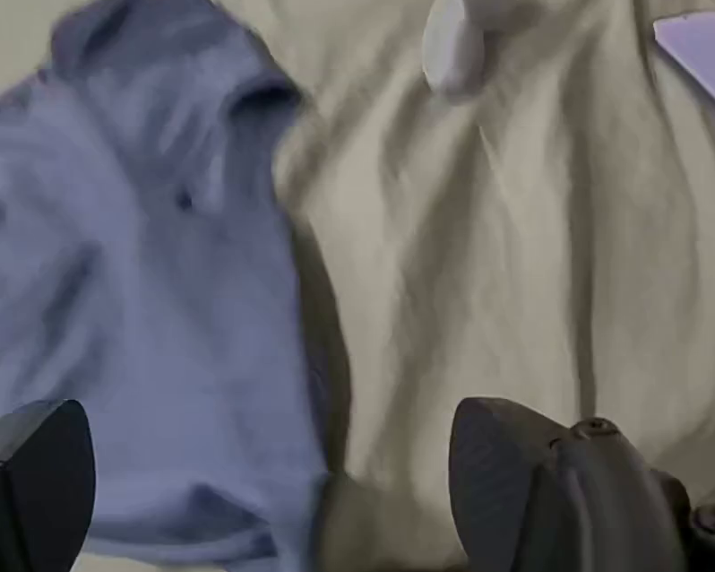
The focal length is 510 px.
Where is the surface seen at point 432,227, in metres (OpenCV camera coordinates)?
(0.038, -0.028, 0.253)

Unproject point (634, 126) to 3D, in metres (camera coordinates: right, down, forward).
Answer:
(0.169, -0.085, 0.268)

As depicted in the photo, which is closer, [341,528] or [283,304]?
[341,528]

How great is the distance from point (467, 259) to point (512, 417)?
0.145 metres

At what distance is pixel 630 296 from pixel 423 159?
0.439ft

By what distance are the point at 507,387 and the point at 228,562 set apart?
128 millimetres

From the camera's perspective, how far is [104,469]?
0.205m

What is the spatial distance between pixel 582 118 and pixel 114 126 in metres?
0.329

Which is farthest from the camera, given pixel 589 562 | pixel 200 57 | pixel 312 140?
pixel 200 57

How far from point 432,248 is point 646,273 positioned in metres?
0.106

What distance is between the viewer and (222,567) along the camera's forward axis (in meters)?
0.179

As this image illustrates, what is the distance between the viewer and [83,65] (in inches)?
15.21

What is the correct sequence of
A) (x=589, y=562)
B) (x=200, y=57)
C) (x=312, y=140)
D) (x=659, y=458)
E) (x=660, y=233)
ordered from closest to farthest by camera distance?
(x=589, y=562) → (x=659, y=458) → (x=660, y=233) → (x=312, y=140) → (x=200, y=57)

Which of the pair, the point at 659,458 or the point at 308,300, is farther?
the point at 308,300

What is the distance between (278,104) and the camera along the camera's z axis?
12.66 inches

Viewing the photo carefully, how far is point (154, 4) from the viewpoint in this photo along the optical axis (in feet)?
1.337

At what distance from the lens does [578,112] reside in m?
0.278

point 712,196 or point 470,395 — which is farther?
point 712,196

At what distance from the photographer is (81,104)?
368 mm

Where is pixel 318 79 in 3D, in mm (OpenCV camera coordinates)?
(-25, -144, 334)

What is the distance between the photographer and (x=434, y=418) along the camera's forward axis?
203 millimetres

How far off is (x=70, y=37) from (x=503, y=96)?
1.286ft

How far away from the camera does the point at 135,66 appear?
1.248ft
